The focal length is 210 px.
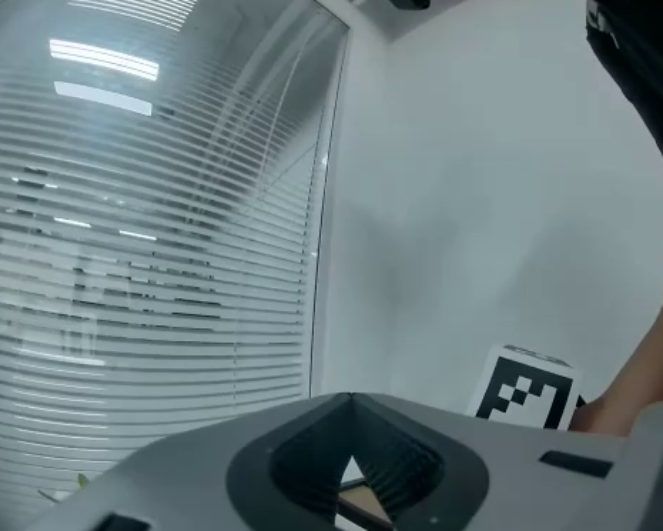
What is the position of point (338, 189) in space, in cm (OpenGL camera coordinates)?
(1.8, 21.6, -59.5)

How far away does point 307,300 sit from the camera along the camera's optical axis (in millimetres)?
503

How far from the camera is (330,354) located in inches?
19.52

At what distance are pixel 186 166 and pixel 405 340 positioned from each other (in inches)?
27.83

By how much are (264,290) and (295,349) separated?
0.481ft

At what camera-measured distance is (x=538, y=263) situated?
0.365 m

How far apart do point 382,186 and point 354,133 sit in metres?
0.205

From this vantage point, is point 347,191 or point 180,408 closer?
point 180,408

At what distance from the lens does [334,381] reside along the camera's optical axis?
0.483 metres

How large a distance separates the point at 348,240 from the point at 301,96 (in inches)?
18.53

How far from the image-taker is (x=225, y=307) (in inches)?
15.20

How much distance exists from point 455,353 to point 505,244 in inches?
12.46

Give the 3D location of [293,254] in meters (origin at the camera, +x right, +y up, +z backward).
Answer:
(-0.090, 0.025, -0.504)

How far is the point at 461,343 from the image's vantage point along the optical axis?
0.487 m

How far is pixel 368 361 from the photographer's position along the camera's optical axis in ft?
1.887

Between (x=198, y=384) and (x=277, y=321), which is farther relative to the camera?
(x=277, y=321)

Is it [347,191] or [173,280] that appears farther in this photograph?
[347,191]

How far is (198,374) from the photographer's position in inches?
12.92

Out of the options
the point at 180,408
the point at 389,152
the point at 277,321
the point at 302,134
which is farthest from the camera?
the point at 389,152

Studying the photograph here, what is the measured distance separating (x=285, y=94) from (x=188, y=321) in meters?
0.625

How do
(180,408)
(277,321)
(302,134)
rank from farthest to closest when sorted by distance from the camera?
(302,134)
(277,321)
(180,408)

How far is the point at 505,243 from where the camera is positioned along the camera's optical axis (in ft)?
1.415

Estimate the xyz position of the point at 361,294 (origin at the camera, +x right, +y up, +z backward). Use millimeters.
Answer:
(83, -82, -593)
